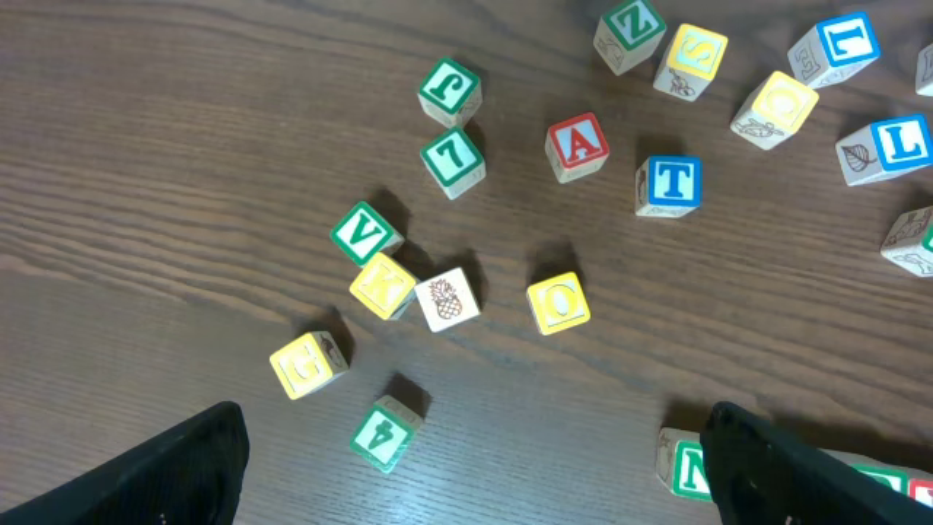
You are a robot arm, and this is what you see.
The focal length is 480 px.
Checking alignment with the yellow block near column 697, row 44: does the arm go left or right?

Easy: right.

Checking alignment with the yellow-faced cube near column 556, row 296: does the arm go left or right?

Easy: right.

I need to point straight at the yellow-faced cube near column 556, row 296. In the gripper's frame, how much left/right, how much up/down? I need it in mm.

Go 50 mm to the right and 66 mm down.

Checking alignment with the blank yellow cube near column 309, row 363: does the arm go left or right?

Easy: left.

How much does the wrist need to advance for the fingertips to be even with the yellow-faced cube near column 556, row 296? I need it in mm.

About 168 mm along the axis.

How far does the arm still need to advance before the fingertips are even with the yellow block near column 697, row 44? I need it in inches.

Still 9.7 in.

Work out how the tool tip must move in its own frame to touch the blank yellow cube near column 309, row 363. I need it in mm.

In the gripper's frame, the offset from the fingertips to the blank yellow cube near column 309, row 363 is 95 mm to the left, 105 mm down and 155 mm forward.

